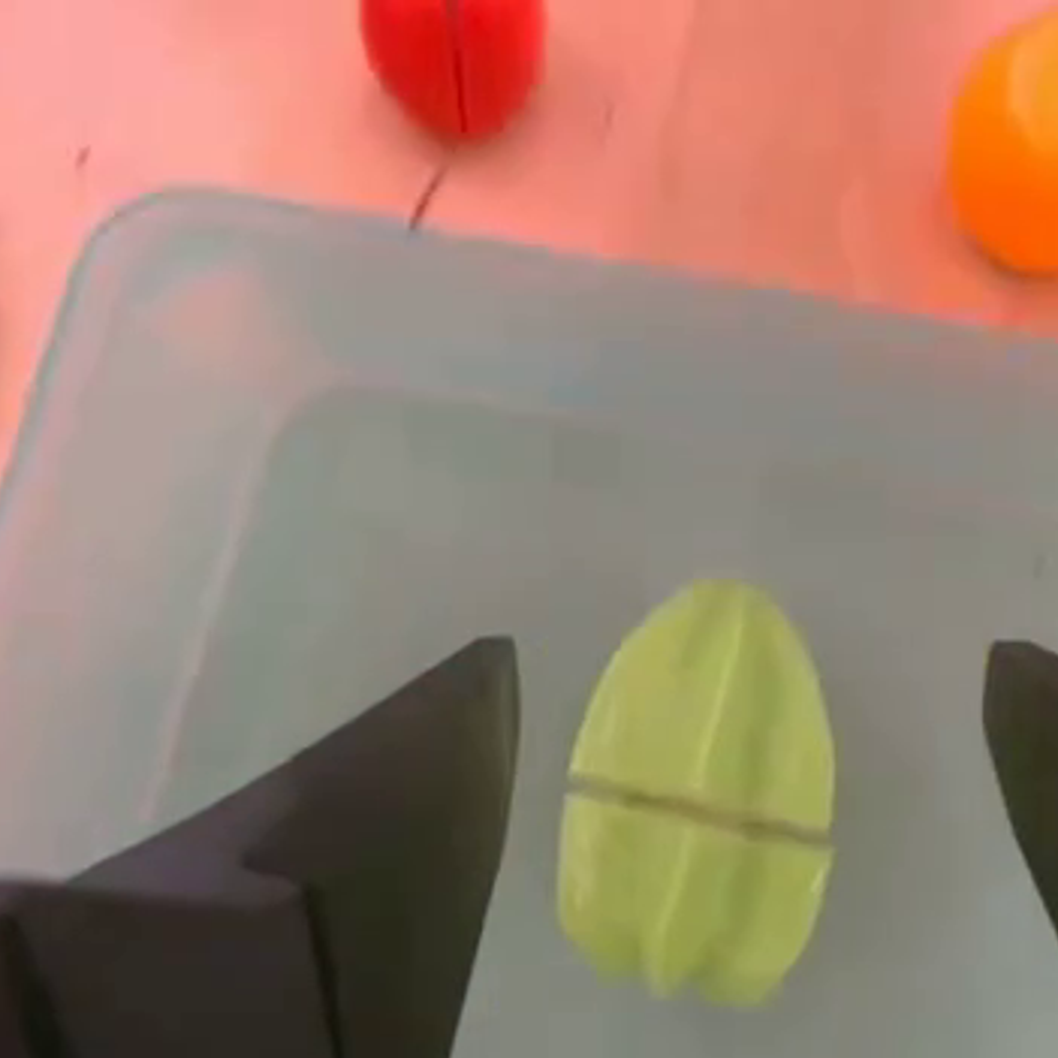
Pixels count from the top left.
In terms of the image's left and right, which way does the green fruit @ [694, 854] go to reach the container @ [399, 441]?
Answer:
left
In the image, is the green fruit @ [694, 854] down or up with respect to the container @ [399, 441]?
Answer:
down
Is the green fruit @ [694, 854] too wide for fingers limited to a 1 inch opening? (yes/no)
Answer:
yes
